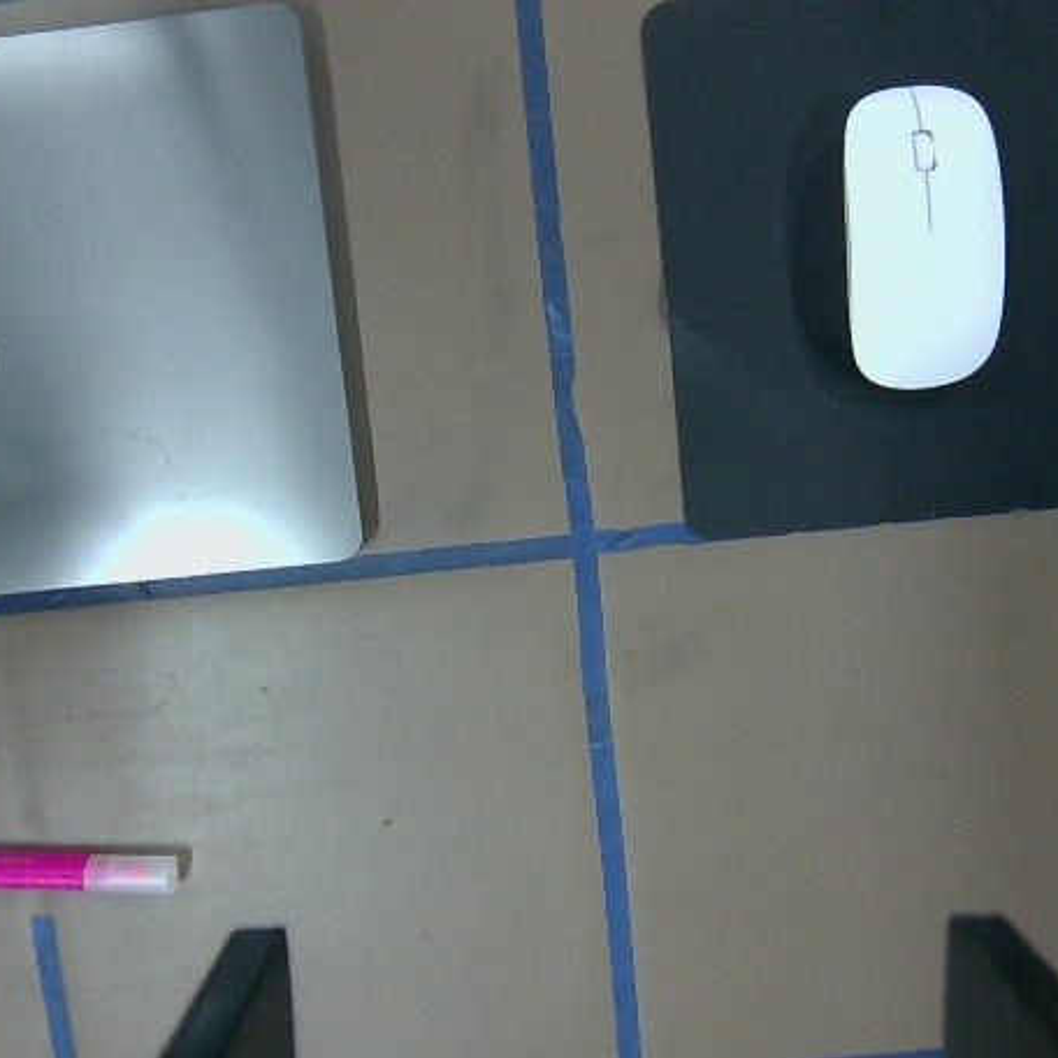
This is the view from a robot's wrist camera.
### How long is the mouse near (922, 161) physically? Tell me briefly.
Measured end to end, the mouse near (922, 161) is approximately 0.112 m.

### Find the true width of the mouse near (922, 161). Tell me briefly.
The breadth of the mouse near (922, 161) is about 0.058 m.

